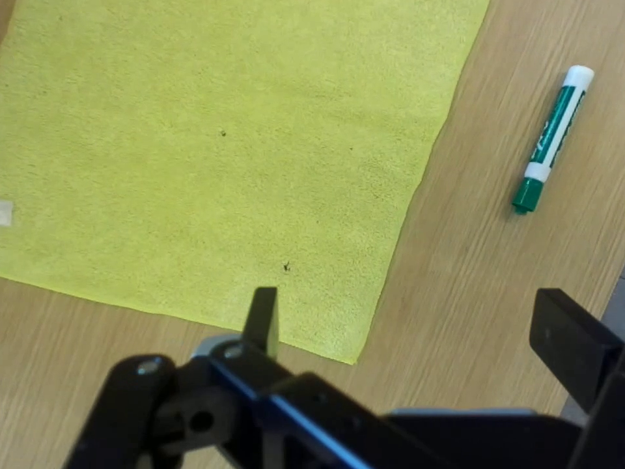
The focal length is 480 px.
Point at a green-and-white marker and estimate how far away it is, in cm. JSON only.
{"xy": [553, 139], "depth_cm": 36.7}
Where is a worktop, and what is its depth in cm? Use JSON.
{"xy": [471, 294], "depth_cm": 38.4}
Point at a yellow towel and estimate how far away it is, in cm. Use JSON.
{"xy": [191, 150], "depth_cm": 35.0}
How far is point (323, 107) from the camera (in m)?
0.355
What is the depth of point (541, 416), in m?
0.096
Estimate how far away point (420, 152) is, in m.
0.366
